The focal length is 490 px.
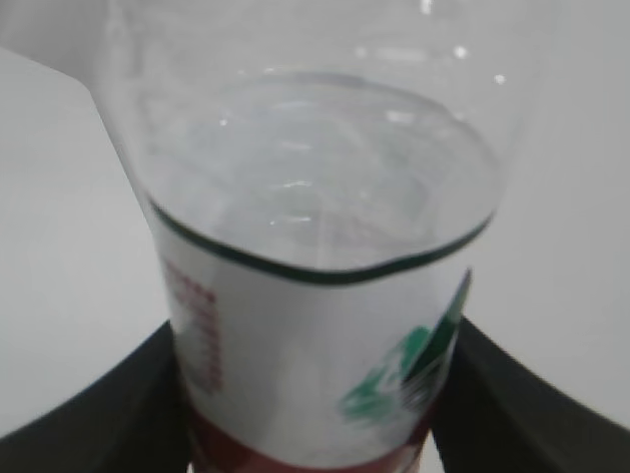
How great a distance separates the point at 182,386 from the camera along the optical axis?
9.4 centimetres

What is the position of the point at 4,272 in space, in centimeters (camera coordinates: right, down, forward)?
(-29.3, 3.3, 47.1)

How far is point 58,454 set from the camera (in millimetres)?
63

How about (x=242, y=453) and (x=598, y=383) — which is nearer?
(x=242, y=453)

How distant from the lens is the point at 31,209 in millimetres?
545

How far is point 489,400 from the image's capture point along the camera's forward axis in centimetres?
7.9

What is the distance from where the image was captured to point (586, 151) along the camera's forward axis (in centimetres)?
36.4

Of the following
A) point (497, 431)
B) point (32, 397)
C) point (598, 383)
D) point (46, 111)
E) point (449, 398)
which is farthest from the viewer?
point (46, 111)

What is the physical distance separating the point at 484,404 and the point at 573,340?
0.32 meters

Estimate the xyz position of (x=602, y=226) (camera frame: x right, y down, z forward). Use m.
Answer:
(0.209, -0.007, 0.360)

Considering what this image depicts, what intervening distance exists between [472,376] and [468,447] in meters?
0.01

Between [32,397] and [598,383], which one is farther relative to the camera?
[32,397]

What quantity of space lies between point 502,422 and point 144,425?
2.10 inches

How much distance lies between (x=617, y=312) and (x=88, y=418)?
0.37 meters

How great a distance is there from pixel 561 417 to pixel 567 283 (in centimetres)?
32.6

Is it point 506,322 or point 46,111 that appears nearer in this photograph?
point 506,322

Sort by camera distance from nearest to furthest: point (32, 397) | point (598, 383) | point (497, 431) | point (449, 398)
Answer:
1. point (497, 431)
2. point (449, 398)
3. point (598, 383)
4. point (32, 397)

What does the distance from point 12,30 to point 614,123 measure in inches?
35.17

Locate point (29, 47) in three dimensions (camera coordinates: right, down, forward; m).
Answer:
(-0.451, -0.299, 0.773)

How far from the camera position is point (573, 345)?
14.14 inches

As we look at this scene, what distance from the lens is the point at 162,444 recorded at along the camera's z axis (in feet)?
0.28

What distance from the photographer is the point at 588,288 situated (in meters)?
0.36

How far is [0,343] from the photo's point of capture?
422 mm
